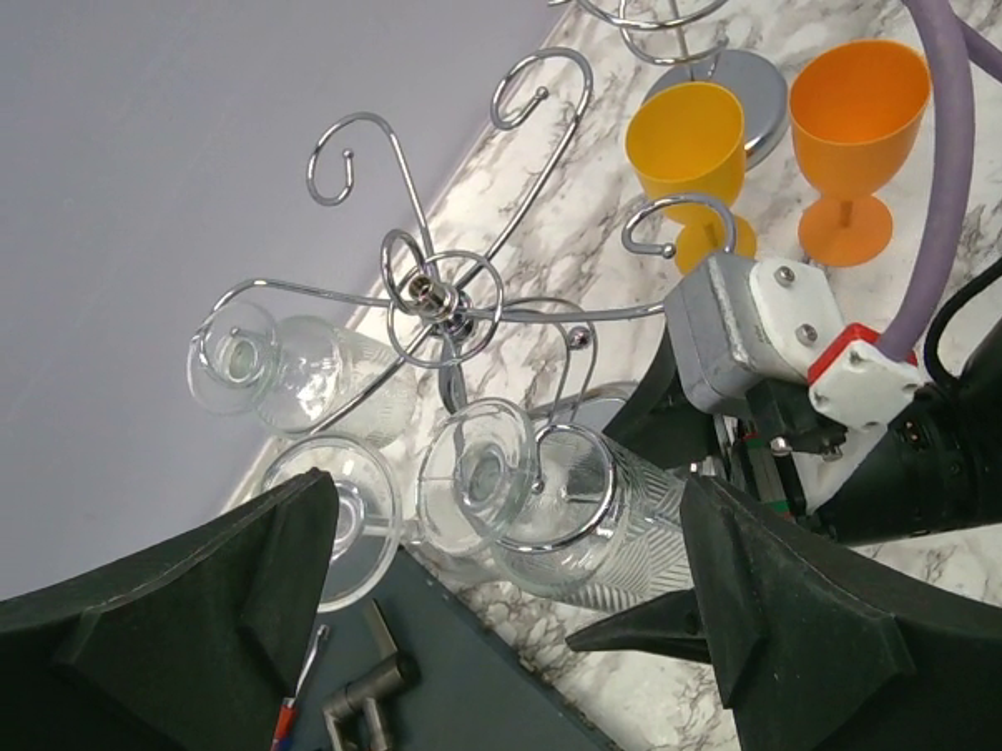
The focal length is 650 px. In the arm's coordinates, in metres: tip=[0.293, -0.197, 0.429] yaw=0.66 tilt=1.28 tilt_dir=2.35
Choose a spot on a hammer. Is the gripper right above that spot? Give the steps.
Hammer: at (392, 673)
Where the gripper would land: (618, 556)
Error right in the image ~ -0.249 m
Error up in the image ~ -0.040 m
Image right, in the arm's axes = (cos(yaw), sin(yaw)) = (cos(0.66), sin(0.66)) = (0.790, 0.613)
Image up, in the arm's axes = (-sin(yaw), cos(yaw)) = (-0.613, 0.790)
Move = error right * image right + error up * image up = -0.249 * (0.790, 0.613) + (-0.040) * (-0.613, 0.790) = (-0.172, -0.184) m
Goal = tip + move = (0.293, -0.197) + (-0.172, -0.184) = (0.121, -0.381) m
Length of the move = sqrt((-0.172)**2 + (-0.184)**2) = 0.252 m
Lined up (within 0.02 m)? 0.252 >= 0.02, so no
